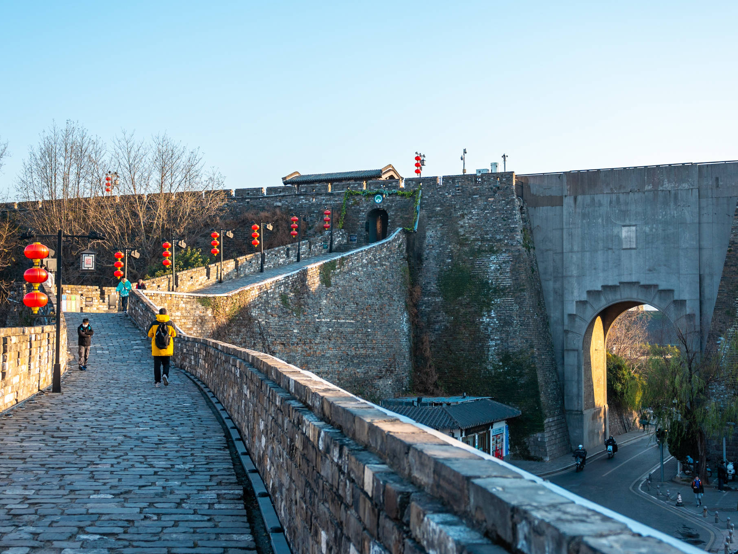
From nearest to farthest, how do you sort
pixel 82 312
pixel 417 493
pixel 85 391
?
pixel 417 493
pixel 85 391
pixel 82 312

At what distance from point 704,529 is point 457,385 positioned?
36.9ft

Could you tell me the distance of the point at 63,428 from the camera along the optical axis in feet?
34.8

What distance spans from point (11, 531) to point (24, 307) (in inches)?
914

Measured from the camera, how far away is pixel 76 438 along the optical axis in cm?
983

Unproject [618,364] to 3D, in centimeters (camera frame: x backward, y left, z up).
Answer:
(-3346, -1042, -366)

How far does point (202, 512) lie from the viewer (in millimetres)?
6577

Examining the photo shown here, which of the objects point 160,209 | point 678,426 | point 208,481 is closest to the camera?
point 208,481

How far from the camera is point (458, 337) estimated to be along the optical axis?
2886 centimetres

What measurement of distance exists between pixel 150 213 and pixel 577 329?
1891 centimetres

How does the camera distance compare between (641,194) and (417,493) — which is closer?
(417,493)

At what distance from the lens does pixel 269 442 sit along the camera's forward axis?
6.84m

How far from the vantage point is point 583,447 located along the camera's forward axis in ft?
89.4

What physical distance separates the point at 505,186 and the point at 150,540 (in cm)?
2385

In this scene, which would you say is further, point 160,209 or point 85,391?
point 160,209

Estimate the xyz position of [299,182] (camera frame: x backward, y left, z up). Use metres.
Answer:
(-40.79, 3.52, 4.79)

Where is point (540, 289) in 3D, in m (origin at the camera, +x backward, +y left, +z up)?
(-27.75, -5.95, -0.42)

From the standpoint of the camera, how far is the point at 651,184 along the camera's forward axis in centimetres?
2514

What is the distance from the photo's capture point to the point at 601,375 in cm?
2998

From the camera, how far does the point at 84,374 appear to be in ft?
56.1

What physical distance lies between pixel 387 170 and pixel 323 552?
3730 cm

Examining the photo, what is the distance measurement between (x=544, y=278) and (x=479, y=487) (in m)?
25.9
